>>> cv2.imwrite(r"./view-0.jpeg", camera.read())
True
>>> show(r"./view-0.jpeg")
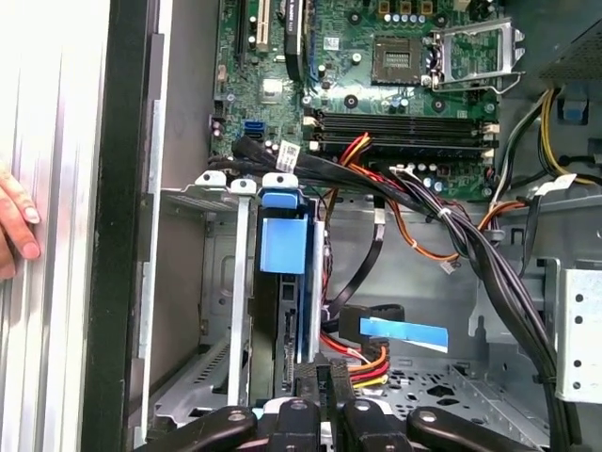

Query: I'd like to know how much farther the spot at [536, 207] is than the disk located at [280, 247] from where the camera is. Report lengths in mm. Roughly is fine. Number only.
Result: 62
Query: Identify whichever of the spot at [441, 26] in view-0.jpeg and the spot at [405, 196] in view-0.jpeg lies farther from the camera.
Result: spot at [441, 26] in view-0.jpeg
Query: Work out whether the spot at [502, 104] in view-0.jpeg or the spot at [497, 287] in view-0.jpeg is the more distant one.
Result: spot at [502, 104] in view-0.jpeg
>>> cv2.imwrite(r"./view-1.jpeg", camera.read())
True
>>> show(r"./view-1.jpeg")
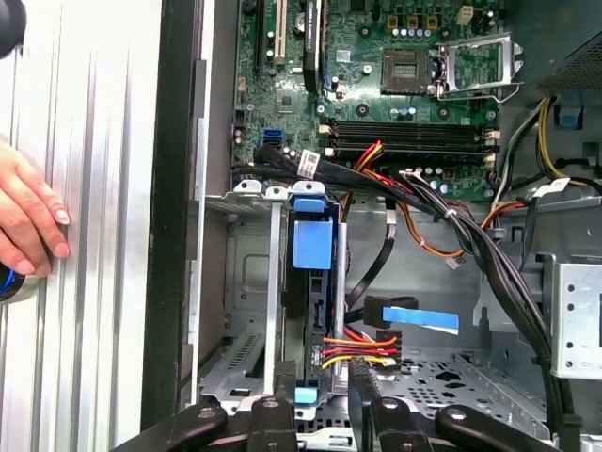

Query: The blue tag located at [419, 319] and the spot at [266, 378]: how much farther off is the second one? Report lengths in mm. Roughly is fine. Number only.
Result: 45
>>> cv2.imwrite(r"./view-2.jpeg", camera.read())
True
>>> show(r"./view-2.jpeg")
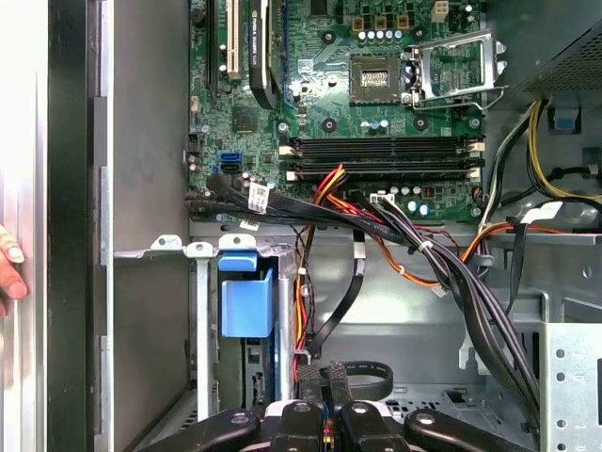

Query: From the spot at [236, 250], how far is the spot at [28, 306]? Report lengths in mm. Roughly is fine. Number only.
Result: 292
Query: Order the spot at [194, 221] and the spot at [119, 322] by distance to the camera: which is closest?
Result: spot at [119, 322]
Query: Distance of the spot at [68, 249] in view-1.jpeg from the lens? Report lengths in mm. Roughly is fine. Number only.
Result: 371
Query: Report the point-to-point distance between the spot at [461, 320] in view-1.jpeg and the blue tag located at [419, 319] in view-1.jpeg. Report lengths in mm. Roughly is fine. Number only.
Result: 224
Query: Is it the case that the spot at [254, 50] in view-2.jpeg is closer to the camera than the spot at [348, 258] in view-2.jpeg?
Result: yes
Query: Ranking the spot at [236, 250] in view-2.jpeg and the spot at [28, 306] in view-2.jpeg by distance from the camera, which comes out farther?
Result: spot at [28, 306] in view-2.jpeg
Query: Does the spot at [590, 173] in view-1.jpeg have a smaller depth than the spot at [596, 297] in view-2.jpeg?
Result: no
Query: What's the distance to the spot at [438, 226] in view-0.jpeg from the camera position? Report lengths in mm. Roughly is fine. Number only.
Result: 331
